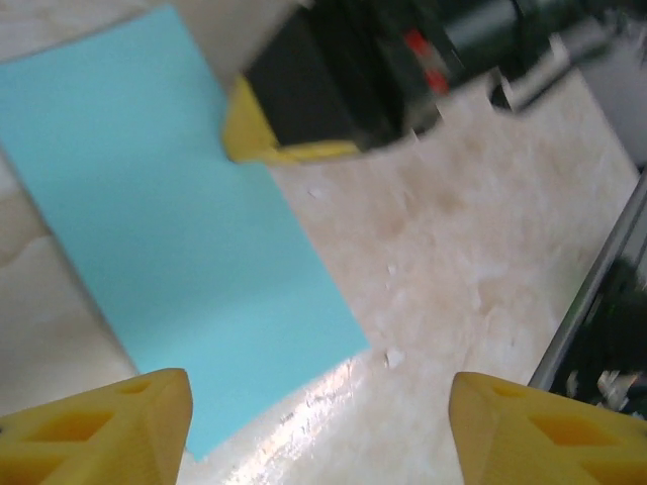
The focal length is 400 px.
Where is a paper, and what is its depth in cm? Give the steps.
Pixel: (187, 247)
Edge pixels: (69, 44), (276, 401)
Size in the image = sqrt((276 - 69)**2 + (401 - 44)**2) = 413 px
Physical size ~ 21.2 cm
Depth = focal length * physical size / size in the image = 400 * 21.2 / 413 = 20.5 cm
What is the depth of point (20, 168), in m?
0.18
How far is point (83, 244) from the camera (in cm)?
18.3
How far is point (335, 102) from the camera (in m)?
0.15
